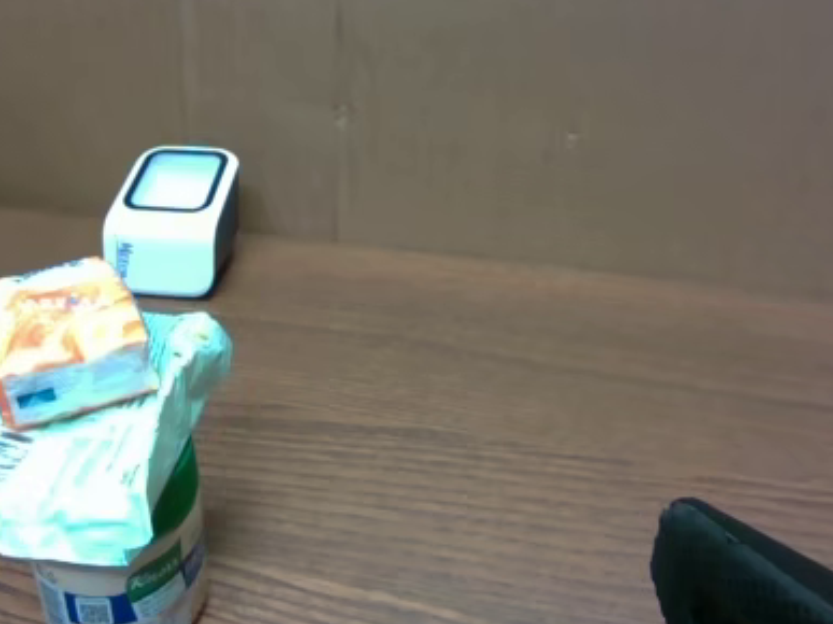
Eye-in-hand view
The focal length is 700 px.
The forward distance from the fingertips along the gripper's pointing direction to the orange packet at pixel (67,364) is 12.7 centimeters.
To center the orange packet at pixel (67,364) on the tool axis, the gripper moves 8.6 centimeters to the left and 5.3 centimeters down.
